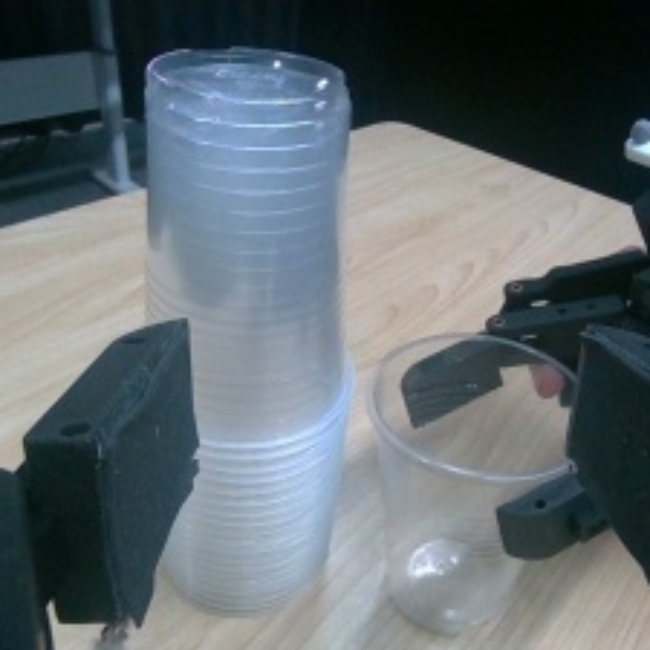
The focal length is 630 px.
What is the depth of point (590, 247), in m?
0.515
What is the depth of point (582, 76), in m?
1.162
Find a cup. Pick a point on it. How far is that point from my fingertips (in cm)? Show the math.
Where the fingertips would meet: at (379, 388), depth ≈ 11.4 cm
Cup: at (469, 426), depth ≈ 23.7 cm
Forward = object depth − fingertip depth = 23.7 − 11.4 = 12.3 cm
Right of the fingertips ≈ 4.4 cm
Down from the fingertips ≈ 2.2 cm
Distance = √(forward² + right² + down²) = √(12.3² + 4.4² + 2.2²) = 13.2 cm
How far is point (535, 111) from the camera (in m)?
1.249
